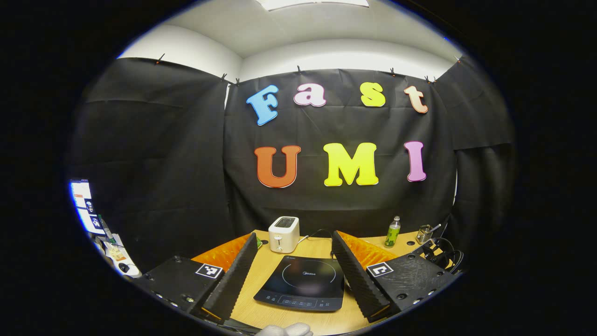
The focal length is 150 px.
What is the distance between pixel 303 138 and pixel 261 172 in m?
0.360

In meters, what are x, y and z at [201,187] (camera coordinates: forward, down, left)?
(0.792, 0.116, 0.602)

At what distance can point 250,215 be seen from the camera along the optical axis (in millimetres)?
956

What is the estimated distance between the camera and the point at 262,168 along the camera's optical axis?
94.1 centimetres

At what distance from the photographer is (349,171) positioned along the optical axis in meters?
0.845

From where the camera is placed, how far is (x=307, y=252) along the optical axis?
24.83 inches

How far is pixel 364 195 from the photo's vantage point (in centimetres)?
81.7

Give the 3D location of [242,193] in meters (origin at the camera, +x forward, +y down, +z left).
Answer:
(0.952, 0.172, 0.372)

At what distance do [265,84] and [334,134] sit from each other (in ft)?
2.335

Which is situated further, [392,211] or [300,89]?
[300,89]

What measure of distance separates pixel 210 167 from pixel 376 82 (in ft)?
4.416

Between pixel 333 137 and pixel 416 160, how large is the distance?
0.584 m

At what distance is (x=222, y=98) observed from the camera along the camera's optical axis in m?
0.935

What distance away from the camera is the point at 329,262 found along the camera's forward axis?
1.602ft

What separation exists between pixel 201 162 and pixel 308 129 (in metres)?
0.720

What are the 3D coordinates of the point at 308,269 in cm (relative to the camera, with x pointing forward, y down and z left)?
(44.3, 42.0, -3.8)

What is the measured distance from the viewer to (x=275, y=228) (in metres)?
0.629

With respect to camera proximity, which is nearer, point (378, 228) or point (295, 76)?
point (378, 228)

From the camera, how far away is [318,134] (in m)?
0.882

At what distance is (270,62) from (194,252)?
1947 millimetres
